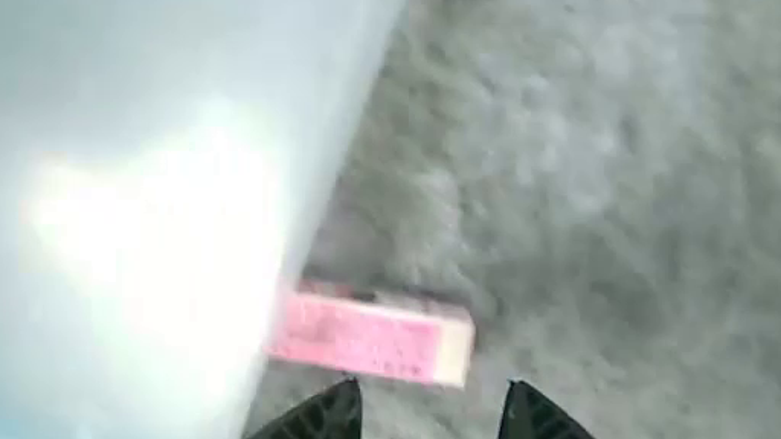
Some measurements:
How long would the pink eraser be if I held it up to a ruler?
about 4.7cm
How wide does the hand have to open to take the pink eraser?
about 2.0cm
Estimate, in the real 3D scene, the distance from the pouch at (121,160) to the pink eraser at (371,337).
about 7.0cm
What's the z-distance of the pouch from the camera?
about 15.9cm
